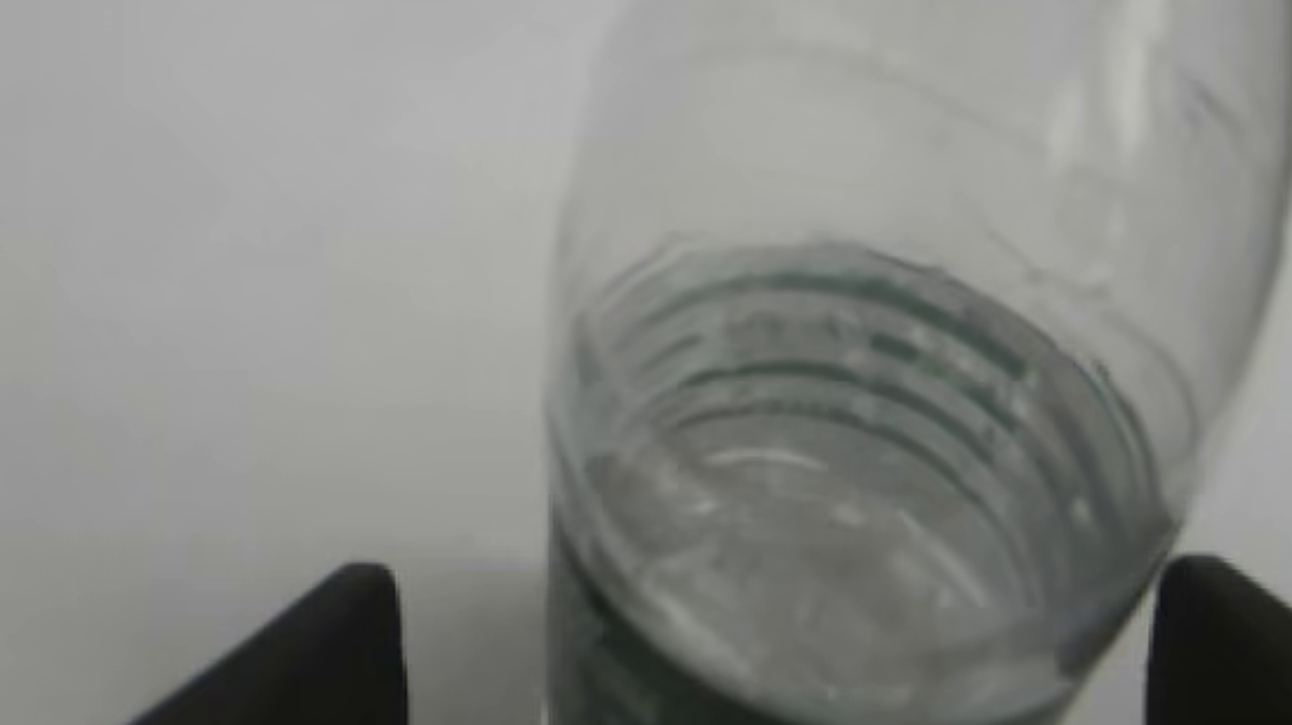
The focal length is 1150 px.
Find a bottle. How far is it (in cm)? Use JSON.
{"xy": [923, 220], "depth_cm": 27.0}
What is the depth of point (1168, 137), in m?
0.30
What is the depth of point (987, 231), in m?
0.27
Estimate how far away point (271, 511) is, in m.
0.19
